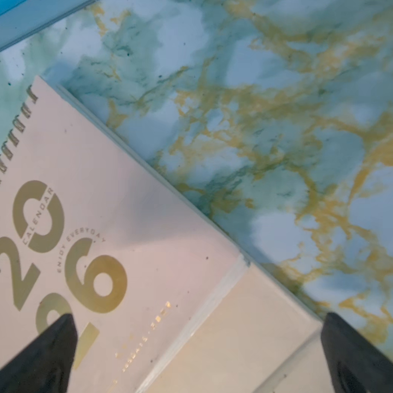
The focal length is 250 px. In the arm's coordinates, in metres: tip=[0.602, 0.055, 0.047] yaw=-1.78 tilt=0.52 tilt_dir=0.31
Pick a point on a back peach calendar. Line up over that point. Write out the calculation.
Back peach calendar: at (91, 237)
Spot straight below the gripper: (204, 305)
Offset right in the picture ≈ -0.059 m
Offset up in the picture ≈ 0.024 m
Picture right, in the arm's axes = (cos(yaw), sin(yaw)) = (cos(-1.78), sin(-1.78)) = (-0.208, -0.978)
Picture up, in the arm's axes = (-sin(yaw), cos(yaw)) = (0.978, -0.208)
Move = offset right · picture right + offset up · picture up = -0.059 · (-0.208, -0.978) + 0.024 · (0.978, -0.208) = (0.036, 0.053) m
New position = tip + move = (0.602, 0.055) + (0.036, 0.053) = (0.638, 0.108) m
Distance to move = √(0.036² + 0.053²) = 0.064 m
Lined up before the move (within 0.02 m)? 0.064 ≥ 0.02, so no
